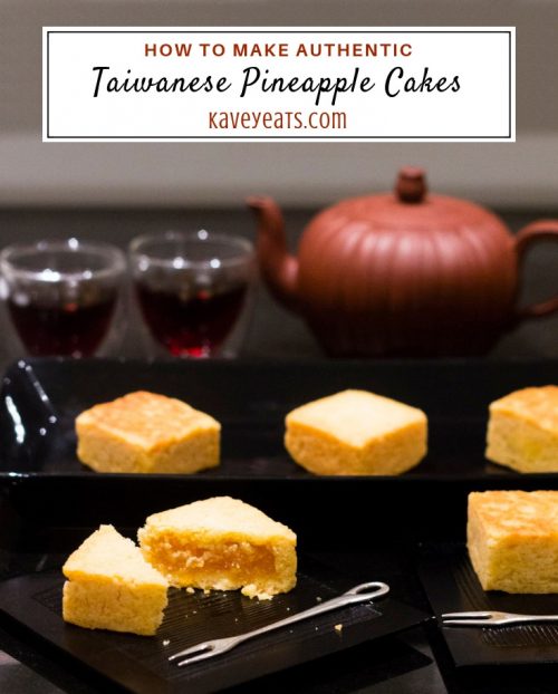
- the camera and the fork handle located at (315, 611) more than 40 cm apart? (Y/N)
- Y
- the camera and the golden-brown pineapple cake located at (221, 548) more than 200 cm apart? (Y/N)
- N
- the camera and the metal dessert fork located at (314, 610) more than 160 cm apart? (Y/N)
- N
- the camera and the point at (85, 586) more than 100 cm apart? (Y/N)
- N
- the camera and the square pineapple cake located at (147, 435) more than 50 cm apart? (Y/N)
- Y
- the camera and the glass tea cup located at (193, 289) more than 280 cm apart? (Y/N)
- N
